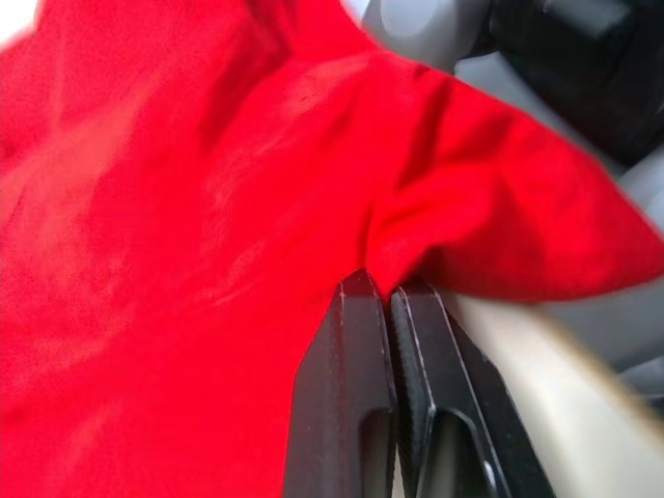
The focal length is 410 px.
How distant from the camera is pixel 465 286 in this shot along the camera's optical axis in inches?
3.73

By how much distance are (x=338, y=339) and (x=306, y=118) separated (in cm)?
7.1

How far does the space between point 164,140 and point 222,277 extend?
0.050m

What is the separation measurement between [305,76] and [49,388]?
0.401 feet

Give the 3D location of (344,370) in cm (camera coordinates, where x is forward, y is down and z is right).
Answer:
(6.1, 1.9, 0.2)

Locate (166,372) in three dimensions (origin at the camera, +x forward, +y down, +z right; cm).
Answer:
(11.0, 3.4, -4.5)

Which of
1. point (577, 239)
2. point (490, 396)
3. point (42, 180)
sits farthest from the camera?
point (42, 180)

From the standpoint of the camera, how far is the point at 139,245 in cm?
12.3

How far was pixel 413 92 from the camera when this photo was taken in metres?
0.106

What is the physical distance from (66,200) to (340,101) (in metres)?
0.095

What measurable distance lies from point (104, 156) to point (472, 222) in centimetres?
11.5

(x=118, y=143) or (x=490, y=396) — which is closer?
(x=490, y=396)

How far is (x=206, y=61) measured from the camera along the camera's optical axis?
0.426 ft

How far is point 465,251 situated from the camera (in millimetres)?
89

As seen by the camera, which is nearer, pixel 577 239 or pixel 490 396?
pixel 490 396

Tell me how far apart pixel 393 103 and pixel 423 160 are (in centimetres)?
1.9

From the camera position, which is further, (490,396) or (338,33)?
(338,33)

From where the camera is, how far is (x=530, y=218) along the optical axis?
0.098 metres

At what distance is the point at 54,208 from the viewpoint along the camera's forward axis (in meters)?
0.134

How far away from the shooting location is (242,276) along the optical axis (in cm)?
11.1

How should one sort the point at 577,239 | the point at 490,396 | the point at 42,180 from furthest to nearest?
the point at 42,180 > the point at 577,239 > the point at 490,396

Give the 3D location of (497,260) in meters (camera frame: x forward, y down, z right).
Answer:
(0.092, 0.003, 0.038)

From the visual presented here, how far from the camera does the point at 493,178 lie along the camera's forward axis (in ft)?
0.319
